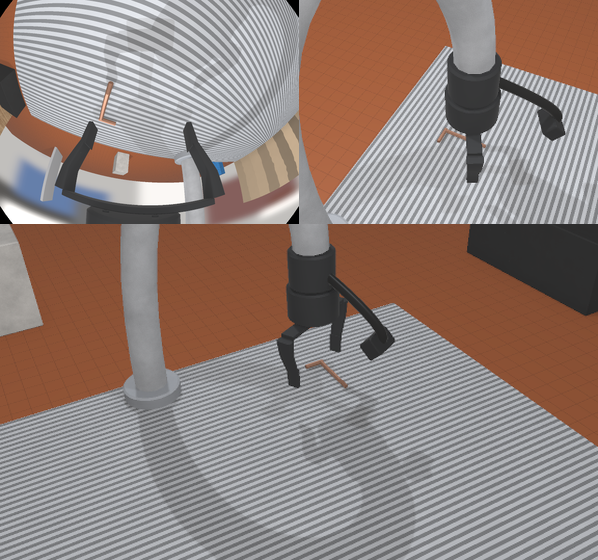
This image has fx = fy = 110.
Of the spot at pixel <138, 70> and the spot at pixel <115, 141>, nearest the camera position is the spot at pixel <138, 70>.
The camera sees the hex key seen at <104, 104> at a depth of 0.156m.
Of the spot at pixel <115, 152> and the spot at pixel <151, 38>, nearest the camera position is the spot at pixel <151, 38>.
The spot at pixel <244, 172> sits 0.425m from the camera.
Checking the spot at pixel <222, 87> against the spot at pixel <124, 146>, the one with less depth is the spot at pixel <222, 87>.
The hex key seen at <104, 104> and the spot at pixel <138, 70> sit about 0.073m from each other.
